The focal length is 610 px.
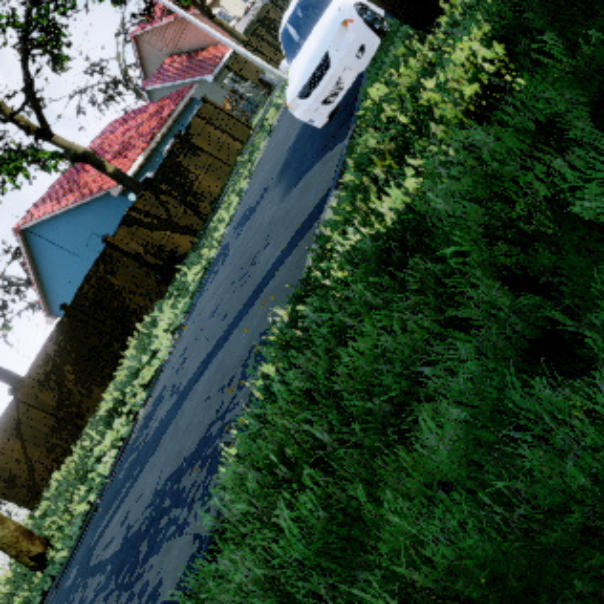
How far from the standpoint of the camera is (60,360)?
19837 mm

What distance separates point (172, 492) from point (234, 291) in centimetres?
347

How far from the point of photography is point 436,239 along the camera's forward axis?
286 cm

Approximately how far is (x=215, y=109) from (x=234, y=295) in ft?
64.4

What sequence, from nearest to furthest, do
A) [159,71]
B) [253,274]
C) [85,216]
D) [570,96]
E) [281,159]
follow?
1. [570,96]
2. [253,274]
3. [281,159]
4. [85,216]
5. [159,71]

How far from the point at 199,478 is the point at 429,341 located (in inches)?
142

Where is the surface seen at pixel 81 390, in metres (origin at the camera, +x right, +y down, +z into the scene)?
(-6.82, 2.59, 20.09)

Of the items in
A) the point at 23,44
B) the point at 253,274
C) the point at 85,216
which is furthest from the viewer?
the point at 85,216

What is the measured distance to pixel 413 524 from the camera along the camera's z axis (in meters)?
2.03

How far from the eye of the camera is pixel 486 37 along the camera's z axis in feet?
11.8

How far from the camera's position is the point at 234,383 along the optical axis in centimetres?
630

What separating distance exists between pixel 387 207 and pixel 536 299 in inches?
76.7

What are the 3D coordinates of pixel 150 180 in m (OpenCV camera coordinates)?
(-5.43, -4.46, 21.86)

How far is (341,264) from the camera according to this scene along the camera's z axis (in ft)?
13.6

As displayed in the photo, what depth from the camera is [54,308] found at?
33.7 meters

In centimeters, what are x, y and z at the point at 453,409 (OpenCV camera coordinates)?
(53, 36, 219)

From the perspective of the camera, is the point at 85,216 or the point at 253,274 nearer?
the point at 253,274

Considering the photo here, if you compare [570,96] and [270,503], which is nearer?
[570,96]

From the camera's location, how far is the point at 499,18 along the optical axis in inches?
146

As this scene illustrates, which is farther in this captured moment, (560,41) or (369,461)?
(560,41)

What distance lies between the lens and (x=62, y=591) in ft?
30.9

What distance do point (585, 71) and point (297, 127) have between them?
1064cm

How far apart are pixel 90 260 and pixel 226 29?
15.5m
